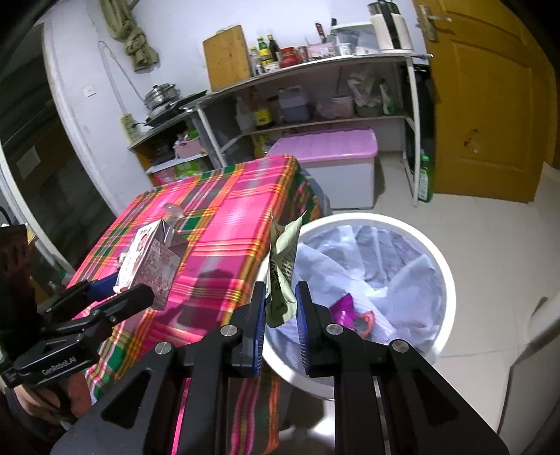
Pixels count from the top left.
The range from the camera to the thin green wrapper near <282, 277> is 11.9 centimeters.
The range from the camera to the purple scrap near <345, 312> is 24.3 centimeters.
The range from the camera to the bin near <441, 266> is 20.0 centimeters.
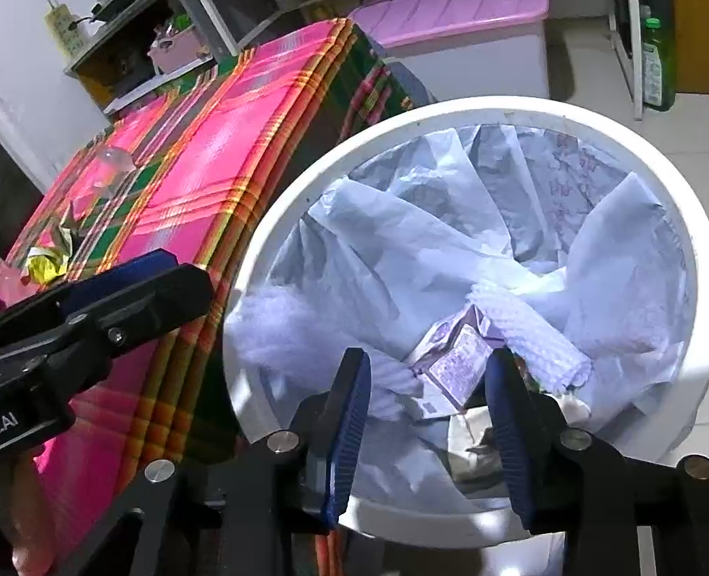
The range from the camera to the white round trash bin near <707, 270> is 12.4 centimeters.
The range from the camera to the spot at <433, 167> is 26.8 centimeters.
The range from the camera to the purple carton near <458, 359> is 25.2 centimeters.
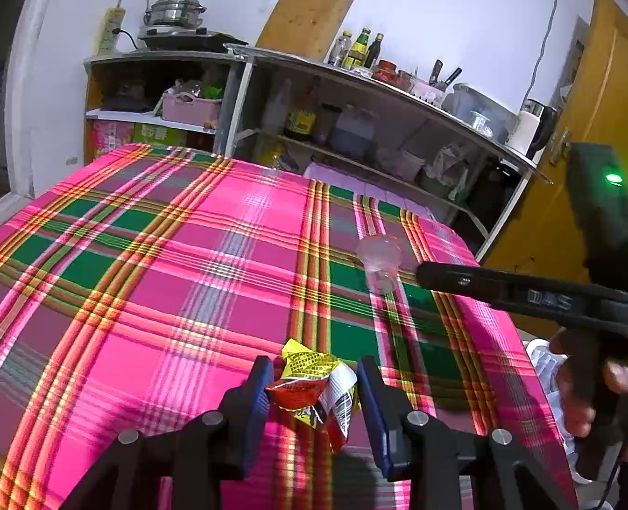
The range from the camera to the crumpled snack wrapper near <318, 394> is 11.0 centimeters.
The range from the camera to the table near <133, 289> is 17.2 centimeters.
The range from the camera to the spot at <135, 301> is 16.4 centimeters.
